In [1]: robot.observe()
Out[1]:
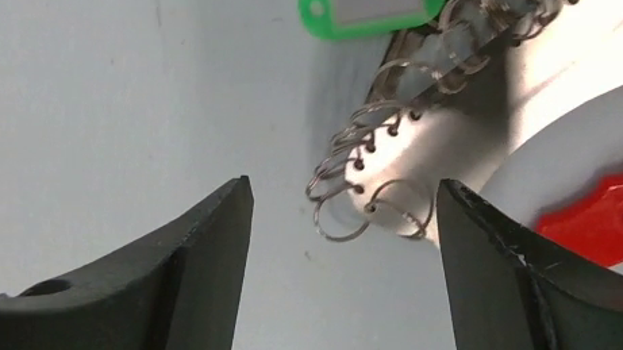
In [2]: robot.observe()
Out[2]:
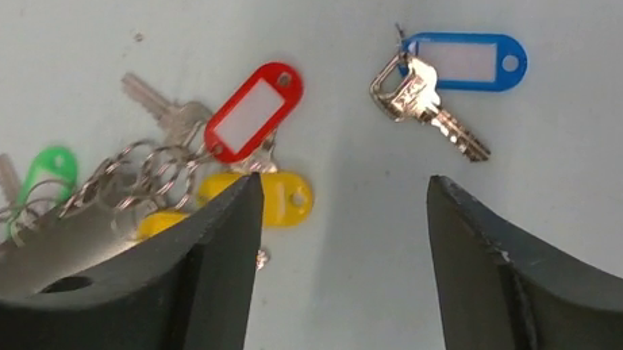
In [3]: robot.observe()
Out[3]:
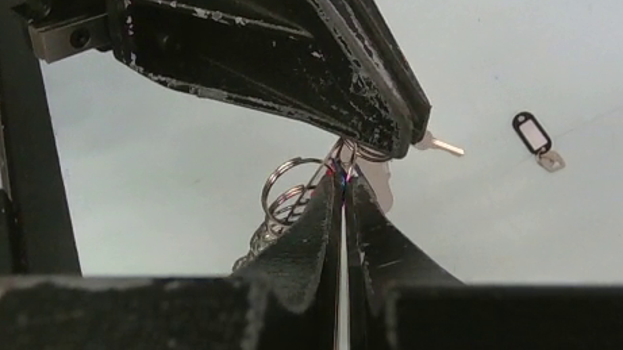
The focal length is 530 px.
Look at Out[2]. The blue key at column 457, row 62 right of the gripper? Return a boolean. true
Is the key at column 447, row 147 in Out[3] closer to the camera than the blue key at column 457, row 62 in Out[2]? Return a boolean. false
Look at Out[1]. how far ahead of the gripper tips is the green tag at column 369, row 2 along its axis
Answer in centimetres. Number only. 6.2
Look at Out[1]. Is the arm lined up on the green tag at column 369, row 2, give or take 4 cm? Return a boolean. true
